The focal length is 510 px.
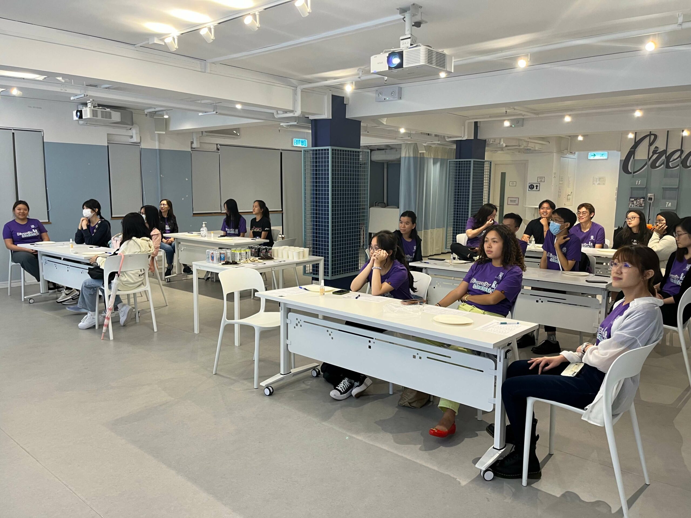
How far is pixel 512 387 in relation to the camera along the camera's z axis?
260 centimetres

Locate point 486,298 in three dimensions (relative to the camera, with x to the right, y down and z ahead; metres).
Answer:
(0.95, 0.27, 3.46)

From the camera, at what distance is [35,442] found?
9.96 feet

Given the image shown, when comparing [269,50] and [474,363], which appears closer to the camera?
[474,363]

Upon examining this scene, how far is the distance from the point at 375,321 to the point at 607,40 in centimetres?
333

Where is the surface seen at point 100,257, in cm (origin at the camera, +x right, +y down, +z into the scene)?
(-255, -1, 533)

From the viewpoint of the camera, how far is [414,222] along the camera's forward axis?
5383 millimetres

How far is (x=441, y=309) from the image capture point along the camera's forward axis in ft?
11.0

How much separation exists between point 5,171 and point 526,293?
7323mm

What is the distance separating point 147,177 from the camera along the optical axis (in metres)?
9.02

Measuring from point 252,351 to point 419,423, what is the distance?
1958 mm

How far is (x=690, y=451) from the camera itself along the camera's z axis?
2.98 m

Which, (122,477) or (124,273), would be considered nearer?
(122,477)

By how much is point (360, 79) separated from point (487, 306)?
10.9 ft

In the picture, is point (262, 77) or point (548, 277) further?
point (262, 77)

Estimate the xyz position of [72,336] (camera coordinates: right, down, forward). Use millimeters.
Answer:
(-2744, 777, 5141)

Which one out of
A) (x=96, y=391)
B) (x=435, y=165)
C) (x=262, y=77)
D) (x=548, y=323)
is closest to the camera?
(x=96, y=391)

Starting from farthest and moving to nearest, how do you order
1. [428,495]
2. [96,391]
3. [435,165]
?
[435,165] > [96,391] > [428,495]

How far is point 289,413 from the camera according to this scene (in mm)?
3439

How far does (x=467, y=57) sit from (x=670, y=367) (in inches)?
136

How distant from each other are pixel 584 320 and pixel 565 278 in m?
0.45

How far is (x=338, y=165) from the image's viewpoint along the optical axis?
6828 millimetres

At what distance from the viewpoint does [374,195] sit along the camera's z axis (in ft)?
46.9
